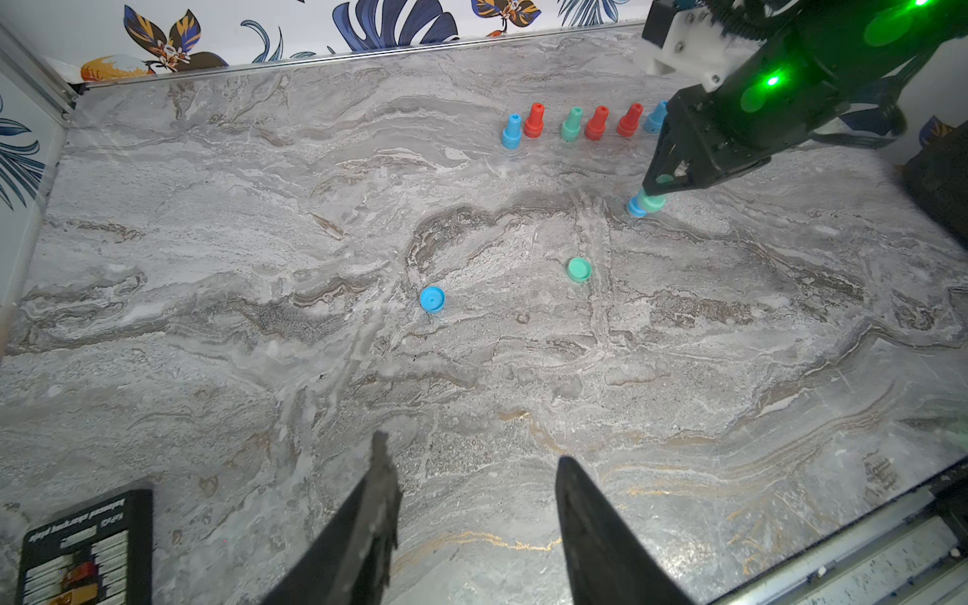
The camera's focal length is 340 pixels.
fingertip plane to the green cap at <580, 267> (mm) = 290
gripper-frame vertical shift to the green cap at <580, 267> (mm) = down: 70
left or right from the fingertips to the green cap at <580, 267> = right
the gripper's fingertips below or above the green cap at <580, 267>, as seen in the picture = below
